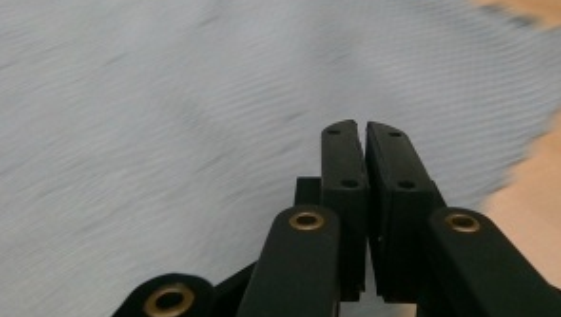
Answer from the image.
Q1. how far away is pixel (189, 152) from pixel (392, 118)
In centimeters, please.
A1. About 7.9 centimeters apart.

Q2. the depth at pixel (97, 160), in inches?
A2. Roughly 6.7 inches.

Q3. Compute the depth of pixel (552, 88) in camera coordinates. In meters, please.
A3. Roughly 0.144 meters from the viewpoint.

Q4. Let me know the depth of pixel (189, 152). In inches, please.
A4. It's 6.4 inches away.

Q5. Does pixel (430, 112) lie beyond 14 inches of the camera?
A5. nope

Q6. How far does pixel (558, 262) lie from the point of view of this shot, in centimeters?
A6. About 11.8 centimeters.

